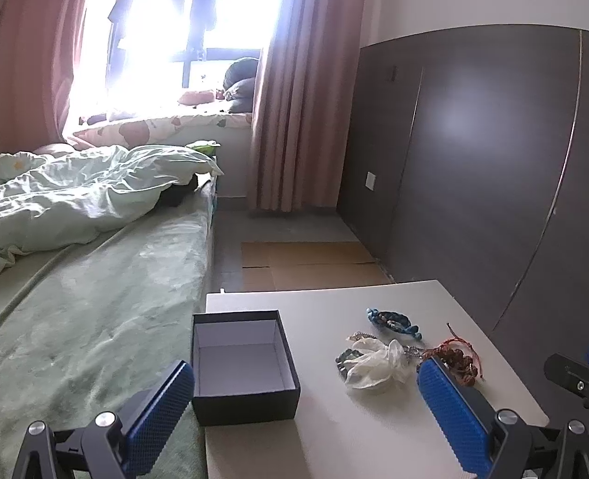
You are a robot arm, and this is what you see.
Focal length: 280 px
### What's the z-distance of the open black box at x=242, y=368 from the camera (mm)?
around 312mm

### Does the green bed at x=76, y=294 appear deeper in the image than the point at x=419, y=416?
yes

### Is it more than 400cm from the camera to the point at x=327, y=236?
no

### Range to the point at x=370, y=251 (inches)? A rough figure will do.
around 60in

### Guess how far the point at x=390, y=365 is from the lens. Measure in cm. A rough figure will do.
around 31cm

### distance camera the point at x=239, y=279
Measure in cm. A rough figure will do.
around 124cm

